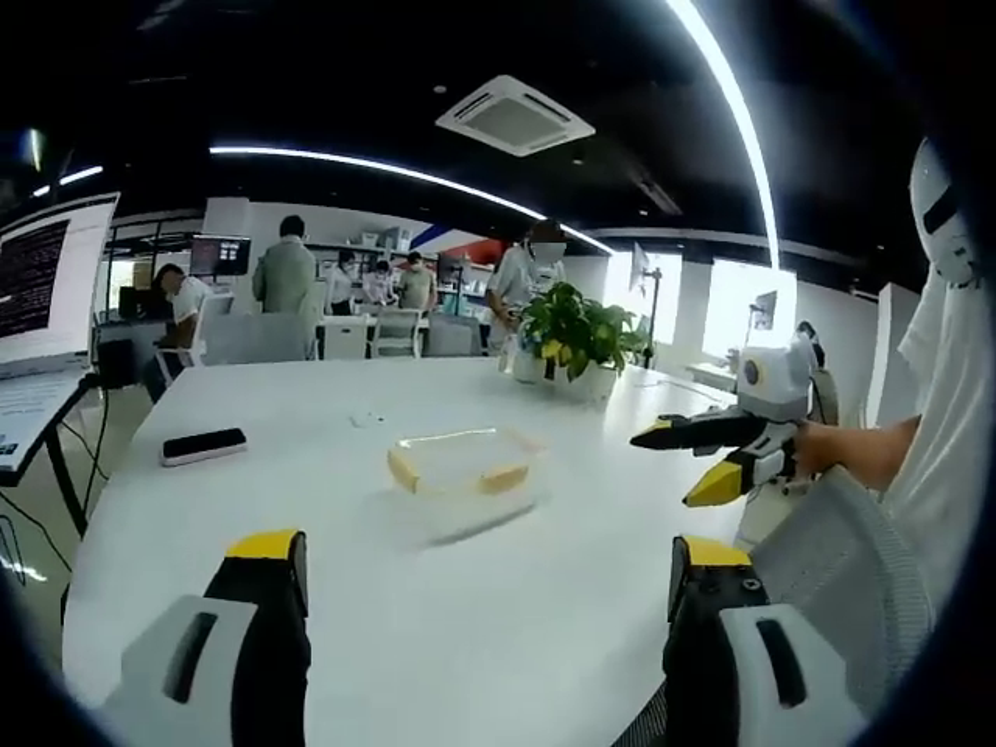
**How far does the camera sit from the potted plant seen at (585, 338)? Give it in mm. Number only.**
862

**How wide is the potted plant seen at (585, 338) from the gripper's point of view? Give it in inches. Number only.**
12.9

